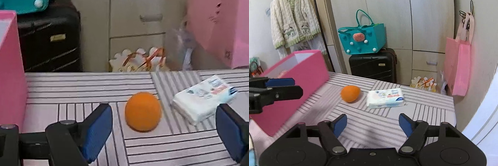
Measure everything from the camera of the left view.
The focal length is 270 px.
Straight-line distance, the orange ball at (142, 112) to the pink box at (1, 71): 6 in.
